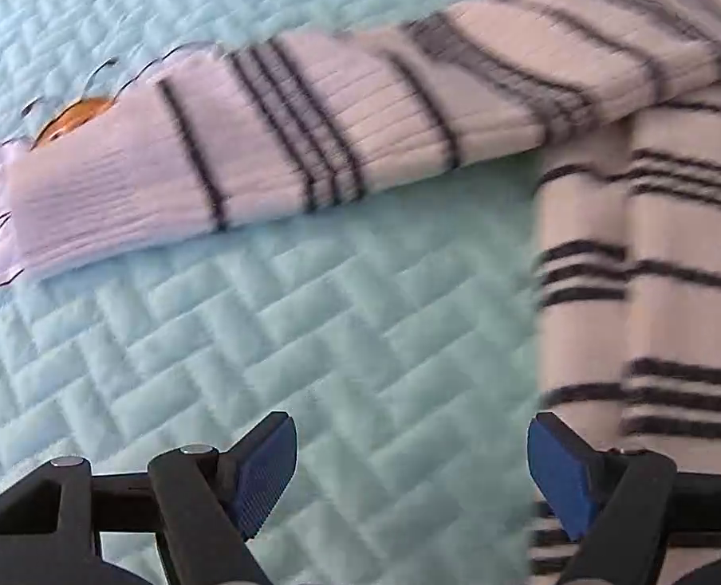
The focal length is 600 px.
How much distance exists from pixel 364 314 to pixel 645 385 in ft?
0.29

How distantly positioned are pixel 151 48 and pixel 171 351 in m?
0.16

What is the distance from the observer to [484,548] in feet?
0.50

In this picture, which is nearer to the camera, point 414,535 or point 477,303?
point 414,535

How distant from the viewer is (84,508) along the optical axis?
0.08m

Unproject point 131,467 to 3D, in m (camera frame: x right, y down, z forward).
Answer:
(-0.070, 0.053, 0.165)

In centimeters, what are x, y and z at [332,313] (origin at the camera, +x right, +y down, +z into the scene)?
(-0.9, 0.7, 18.9)

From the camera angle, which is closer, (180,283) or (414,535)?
(414,535)

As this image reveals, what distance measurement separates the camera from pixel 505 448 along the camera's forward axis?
0.17 m

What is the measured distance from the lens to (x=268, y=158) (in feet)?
0.68

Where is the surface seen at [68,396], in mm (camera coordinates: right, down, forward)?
(-96, 34, 176)

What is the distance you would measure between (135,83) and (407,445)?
7.69 inches

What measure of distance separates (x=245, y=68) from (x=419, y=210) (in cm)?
9.3

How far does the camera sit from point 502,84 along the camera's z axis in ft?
0.71

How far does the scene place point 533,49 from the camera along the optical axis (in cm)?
22.2

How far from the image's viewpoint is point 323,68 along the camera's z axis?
0.22m

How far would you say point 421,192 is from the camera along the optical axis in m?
0.21

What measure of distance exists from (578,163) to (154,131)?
15.8 centimetres

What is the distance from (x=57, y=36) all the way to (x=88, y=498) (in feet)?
0.90

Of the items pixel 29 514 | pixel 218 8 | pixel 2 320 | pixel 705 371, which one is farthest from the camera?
pixel 218 8

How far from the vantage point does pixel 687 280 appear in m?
0.17

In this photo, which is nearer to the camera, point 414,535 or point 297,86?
point 414,535

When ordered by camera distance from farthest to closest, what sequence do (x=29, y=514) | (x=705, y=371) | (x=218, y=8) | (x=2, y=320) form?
(x=218, y=8)
(x=2, y=320)
(x=705, y=371)
(x=29, y=514)
